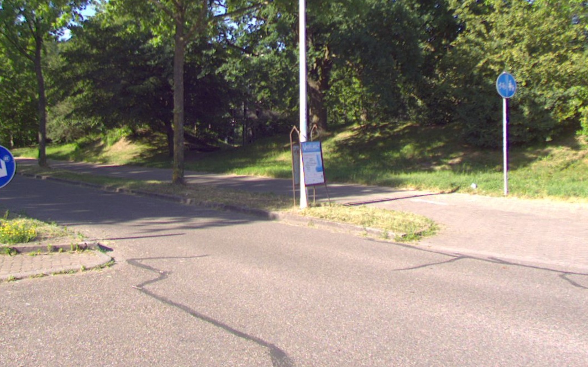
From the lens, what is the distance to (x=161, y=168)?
975 inches

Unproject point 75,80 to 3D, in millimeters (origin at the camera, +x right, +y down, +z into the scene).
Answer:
(-11186, -5076, 26735)

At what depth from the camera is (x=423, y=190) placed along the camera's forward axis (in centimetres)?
1454

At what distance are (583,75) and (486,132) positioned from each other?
3752mm

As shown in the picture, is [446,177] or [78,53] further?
[78,53]

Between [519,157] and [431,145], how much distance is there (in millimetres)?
3655

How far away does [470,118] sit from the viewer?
67.6 ft

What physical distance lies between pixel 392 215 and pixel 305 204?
228cm

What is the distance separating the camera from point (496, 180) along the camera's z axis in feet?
47.6

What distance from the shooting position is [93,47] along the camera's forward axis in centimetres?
2841

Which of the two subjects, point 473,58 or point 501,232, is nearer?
point 501,232

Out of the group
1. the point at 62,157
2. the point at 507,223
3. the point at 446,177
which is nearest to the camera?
the point at 507,223

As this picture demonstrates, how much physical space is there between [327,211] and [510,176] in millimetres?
7447

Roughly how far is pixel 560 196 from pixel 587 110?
437 inches

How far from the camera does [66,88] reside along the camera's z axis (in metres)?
28.6

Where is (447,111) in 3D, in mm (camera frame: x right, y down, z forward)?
(6488, -3076, 24809)

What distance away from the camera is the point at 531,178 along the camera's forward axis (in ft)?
50.0

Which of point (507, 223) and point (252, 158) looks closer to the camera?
point (507, 223)

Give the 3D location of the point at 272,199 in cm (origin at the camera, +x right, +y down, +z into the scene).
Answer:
(-52, 33, 1228)

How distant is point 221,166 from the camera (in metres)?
22.7

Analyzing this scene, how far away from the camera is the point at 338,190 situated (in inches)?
580

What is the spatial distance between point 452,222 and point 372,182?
261 inches

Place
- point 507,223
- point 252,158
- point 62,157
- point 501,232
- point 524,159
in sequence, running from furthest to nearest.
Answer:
point 62,157 > point 252,158 > point 524,159 > point 507,223 > point 501,232
